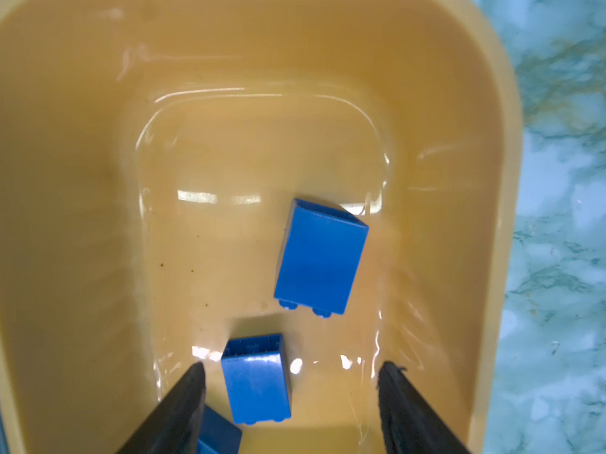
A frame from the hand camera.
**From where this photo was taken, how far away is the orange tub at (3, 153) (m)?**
0.082

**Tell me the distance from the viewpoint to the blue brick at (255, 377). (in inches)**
5.6

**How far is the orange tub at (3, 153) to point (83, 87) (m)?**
0.034

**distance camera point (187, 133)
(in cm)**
13.4

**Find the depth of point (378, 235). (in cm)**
14.4

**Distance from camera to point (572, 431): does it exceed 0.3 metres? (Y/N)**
N

